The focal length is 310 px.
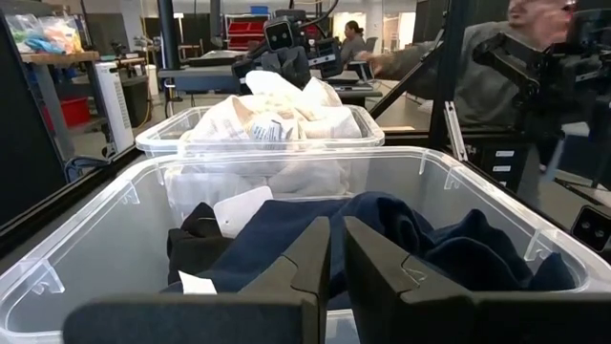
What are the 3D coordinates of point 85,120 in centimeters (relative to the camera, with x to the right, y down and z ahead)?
(-218.7, -53.3, 300.2)

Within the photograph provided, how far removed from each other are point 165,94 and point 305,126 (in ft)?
3.31

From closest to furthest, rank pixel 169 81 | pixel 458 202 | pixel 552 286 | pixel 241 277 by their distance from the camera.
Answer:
1. pixel 552 286
2. pixel 241 277
3. pixel 458 202
4. pixel 169 81

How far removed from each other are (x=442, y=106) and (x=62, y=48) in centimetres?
323.1

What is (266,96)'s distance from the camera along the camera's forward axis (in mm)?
348

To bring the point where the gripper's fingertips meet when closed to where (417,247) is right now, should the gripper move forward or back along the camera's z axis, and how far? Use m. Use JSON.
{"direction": "forward", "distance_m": 0.047}

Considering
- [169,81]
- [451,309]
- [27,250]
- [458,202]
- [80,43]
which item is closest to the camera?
[451,309]

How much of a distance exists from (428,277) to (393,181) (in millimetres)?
222

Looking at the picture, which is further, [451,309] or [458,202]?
[458,202]

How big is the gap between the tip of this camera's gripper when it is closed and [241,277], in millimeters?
99

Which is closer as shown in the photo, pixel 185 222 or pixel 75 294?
pixel 75 294

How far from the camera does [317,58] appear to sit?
1.725ft

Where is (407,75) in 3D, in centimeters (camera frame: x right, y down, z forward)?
(23.0, -23.1, 71.7)

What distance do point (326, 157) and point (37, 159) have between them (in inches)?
73.49

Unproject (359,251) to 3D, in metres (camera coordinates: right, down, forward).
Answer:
(0.013, 0.020, 0.080)

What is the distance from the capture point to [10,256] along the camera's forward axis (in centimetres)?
37.6

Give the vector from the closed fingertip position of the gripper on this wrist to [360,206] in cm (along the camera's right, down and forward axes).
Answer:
(1.7, -0.2, 5.3)

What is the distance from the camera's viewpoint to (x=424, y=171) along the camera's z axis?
27.1cm

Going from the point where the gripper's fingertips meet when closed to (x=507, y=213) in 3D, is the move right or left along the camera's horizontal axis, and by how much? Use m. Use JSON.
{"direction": "right", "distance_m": 0.107}

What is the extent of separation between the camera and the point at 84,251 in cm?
16.7

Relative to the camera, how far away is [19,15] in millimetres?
2575

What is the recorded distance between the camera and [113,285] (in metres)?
0.18

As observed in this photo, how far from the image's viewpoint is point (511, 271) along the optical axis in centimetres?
15.2

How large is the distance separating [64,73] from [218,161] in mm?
3565

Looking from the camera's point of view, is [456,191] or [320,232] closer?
[320,232]

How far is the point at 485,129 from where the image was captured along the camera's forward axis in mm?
815

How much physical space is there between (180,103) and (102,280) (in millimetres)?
1118
